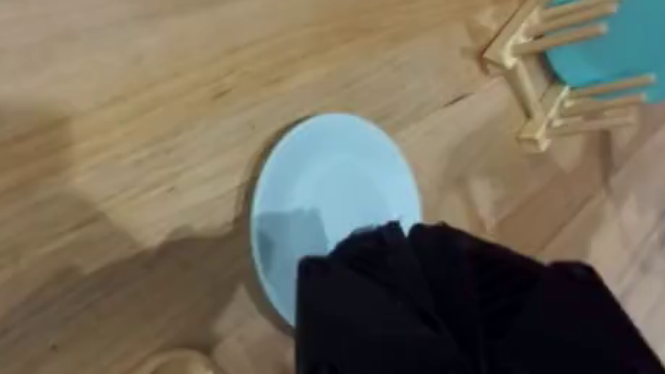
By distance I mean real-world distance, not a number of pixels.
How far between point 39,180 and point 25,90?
32mm

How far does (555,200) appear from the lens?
43.2 centimetres

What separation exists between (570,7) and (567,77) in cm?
6.1

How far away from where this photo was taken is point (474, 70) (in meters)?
0.369

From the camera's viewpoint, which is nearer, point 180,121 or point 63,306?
point 63,306

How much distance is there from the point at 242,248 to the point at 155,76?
0.083 metres

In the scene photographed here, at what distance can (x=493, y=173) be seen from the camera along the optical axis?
37.6 centimetres

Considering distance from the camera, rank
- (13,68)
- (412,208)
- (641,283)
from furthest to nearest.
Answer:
(641,283), (412,208), (13,68)

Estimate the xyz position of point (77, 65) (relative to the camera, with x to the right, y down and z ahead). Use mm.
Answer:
(-96, -45, 191)

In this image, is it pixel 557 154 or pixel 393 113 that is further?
pixel 557 154

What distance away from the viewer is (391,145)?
0.294 m

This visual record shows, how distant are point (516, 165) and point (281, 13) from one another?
0.723ft

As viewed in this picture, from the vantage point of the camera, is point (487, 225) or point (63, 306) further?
point (487, 225)

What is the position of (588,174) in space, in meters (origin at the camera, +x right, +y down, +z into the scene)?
(0.219, -0.010, 0.475)

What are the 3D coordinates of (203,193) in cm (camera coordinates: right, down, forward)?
(-5.6, 0.3, 22.3)

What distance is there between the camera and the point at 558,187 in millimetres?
437

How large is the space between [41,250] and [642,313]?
549 mm

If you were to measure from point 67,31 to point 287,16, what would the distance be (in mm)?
108

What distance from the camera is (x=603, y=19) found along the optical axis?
0.385 metres

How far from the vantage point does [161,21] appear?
0.709 ft

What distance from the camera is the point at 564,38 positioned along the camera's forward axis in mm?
354

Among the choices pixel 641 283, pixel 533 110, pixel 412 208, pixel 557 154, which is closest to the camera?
pixel 412 208

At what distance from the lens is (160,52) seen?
21.4 centimetres
